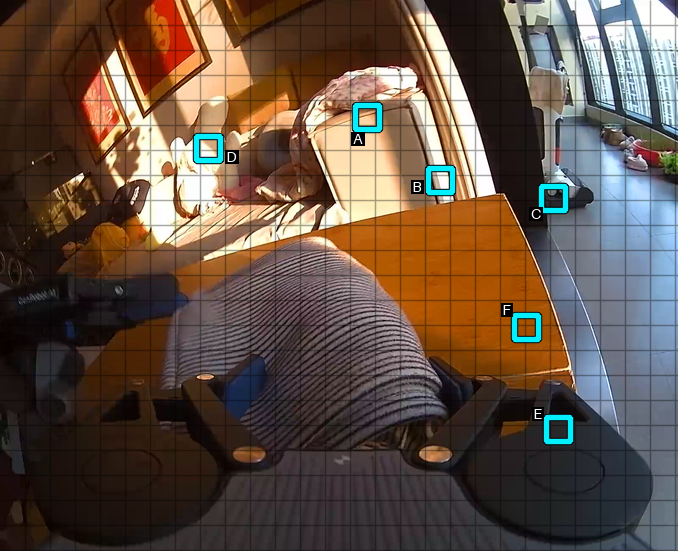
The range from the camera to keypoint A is fifty-nine centimetres.
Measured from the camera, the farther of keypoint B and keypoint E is keypoint B.
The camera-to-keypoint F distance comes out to seventeen centimetres.
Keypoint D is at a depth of one hundred thirty centimetres.
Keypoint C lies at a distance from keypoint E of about one hundred fifty-five centimetres.
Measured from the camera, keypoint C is one hundred twenty centimetres away.
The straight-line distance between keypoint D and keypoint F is one hundred fifty-two centimetres.
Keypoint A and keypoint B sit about twenty-one centimetres from each other.
